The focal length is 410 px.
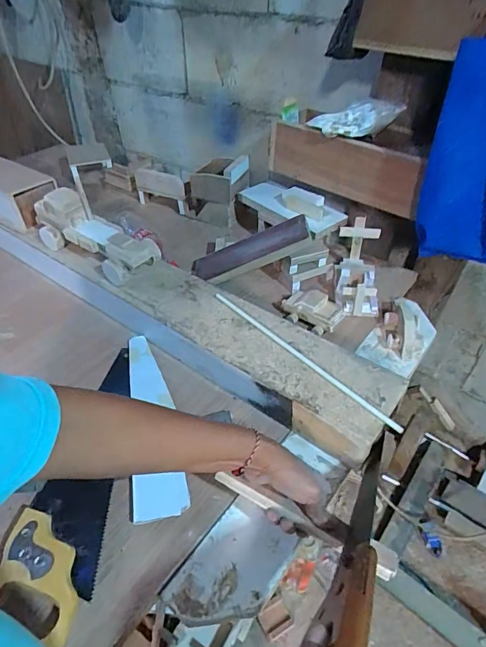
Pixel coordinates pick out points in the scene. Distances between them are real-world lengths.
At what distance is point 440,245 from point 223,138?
0.767 m

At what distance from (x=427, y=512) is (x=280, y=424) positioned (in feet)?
2.917

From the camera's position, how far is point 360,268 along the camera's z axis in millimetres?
755

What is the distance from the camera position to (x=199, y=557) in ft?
1.468

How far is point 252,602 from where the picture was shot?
1.364 ft

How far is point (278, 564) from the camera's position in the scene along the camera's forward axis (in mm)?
437

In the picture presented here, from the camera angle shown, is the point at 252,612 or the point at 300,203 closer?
the point at 252,612

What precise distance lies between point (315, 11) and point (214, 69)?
285 millimetres

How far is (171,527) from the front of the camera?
0.472 meters

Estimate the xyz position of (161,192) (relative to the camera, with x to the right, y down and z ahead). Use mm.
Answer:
(-198, -319, 1005)

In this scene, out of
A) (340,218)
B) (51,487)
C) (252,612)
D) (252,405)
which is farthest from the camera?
(340,218)

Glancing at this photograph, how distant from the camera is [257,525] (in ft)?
1.536

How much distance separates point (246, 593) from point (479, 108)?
690 millimetres

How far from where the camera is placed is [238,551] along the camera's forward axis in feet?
1.478

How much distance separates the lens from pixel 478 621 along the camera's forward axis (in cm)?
105.5

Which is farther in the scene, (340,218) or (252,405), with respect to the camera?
(340,218)

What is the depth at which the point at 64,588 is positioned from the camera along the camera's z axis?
0.410m

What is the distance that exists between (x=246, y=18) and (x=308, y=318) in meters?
0.721

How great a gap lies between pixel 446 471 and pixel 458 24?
1152mm

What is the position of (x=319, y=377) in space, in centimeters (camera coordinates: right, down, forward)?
(9.9, 7.1, 53.8)

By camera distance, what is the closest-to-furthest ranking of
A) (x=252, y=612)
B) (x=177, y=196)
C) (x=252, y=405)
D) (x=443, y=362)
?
(x=252, y=612) < (x=252, y=405) < (x=177, y=196) < (x=443, y=362)

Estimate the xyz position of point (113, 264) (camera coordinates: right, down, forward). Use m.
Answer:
(-0.213, -0.098, 0.682)

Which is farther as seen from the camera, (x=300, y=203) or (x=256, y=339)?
(x=300, y=203)
